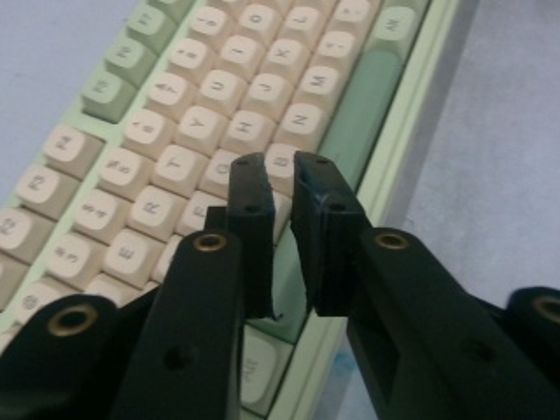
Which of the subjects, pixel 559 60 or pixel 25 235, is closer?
pixel 25 235

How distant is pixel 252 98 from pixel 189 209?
51 mm

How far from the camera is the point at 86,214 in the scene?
0.444ft

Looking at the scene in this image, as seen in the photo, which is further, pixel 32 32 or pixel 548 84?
pixel 32 32

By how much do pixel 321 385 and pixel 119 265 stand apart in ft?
0.260

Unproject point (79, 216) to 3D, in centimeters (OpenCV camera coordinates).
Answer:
(-7.3, 0.2, 13.5)

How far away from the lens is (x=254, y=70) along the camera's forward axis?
159 mm

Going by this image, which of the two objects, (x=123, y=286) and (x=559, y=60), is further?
(x=559, y=60)

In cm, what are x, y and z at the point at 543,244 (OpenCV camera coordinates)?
(9.6, 1.3, 14.4)

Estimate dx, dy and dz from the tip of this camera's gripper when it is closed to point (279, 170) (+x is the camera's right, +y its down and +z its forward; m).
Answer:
(0.001, -0.010, 0.029)

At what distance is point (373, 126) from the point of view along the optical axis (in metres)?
0.143

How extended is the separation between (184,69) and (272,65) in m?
0.037

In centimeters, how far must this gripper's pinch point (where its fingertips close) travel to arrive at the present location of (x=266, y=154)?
3.7

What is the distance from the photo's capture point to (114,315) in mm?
60

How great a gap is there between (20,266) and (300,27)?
146 millimetres

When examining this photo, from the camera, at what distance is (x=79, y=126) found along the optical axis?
0.158 m

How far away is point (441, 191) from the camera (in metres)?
0.157

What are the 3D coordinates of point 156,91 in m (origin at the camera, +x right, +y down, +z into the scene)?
(-0.050, -0.048, 0.152)

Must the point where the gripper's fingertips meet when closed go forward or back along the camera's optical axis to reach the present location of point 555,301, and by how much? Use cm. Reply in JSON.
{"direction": "back", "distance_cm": 4.3}

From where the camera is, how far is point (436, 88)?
175mm

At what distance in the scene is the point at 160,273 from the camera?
12.9 centimetres

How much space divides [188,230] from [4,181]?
0.424 ft

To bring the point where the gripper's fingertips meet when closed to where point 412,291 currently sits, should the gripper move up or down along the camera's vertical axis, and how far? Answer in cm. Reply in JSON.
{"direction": "down", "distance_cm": 1.8}

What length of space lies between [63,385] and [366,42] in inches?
6.23

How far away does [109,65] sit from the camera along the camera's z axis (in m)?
0.158

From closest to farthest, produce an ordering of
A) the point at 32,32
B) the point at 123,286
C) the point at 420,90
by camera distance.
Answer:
the point at 123,286, the point at 420,90, the point at 32,32

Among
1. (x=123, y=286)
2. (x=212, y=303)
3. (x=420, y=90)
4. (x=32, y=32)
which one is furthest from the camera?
(x=32, y=32)
